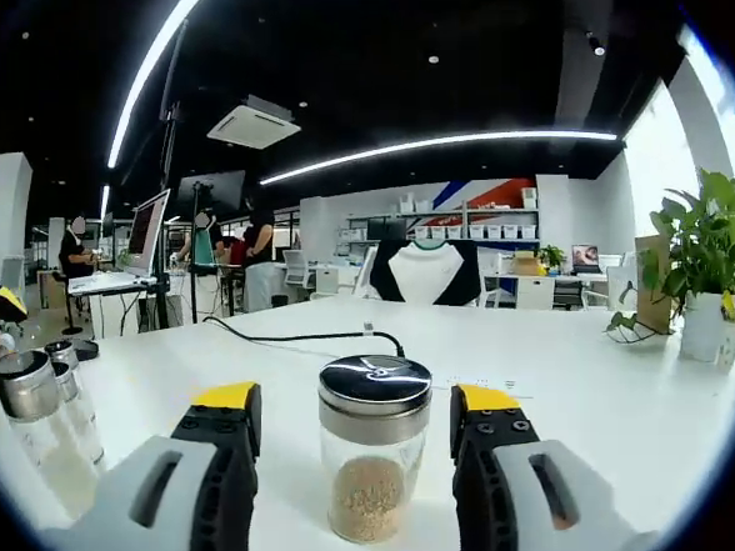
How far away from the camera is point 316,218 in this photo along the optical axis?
231.08 inches

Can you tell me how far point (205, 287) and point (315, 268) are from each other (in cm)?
190.5

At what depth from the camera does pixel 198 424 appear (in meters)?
0.060

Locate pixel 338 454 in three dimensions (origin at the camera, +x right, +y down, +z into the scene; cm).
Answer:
(-1.3, 8.3, 10.2)

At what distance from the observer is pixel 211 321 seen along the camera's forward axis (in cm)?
63.0

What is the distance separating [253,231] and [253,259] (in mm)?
232

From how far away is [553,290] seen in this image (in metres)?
2.108

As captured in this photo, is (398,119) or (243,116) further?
(398,119)

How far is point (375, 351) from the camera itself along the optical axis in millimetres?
484

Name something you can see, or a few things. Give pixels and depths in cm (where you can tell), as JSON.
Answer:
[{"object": "white desk", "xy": [584, 381]}, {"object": "black cable", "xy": [295, 337]}, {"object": "seasoning bottle", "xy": [371, 449], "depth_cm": 9.6}, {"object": "potted plant", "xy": [709, 270]}]

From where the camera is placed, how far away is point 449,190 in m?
5.068

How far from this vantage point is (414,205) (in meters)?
5.263

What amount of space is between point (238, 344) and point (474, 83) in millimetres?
3288

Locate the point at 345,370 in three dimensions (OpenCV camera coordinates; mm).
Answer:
(-10, 47, 124)

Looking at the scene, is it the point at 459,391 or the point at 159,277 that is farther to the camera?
the point at 159,277

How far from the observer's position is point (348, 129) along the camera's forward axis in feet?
11.634

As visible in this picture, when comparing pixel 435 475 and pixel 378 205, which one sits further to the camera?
pixel 378 205

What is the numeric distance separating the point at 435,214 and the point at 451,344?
4940 millimetres
